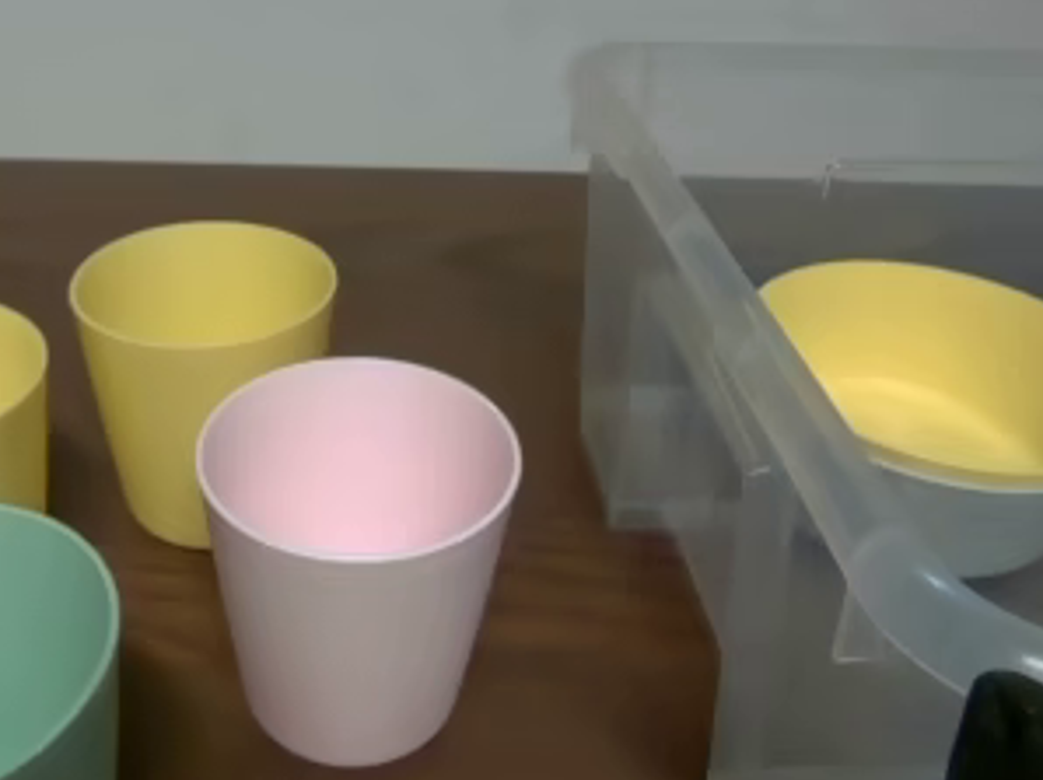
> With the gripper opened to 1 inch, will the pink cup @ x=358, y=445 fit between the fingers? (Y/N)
N
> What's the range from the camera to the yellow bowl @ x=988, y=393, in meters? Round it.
0.38 meters
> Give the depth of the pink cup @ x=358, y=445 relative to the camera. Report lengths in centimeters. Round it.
30 centimeters
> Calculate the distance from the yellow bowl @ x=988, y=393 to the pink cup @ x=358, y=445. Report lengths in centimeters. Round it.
22 centimeters
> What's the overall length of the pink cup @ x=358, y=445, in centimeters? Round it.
10 centimeters
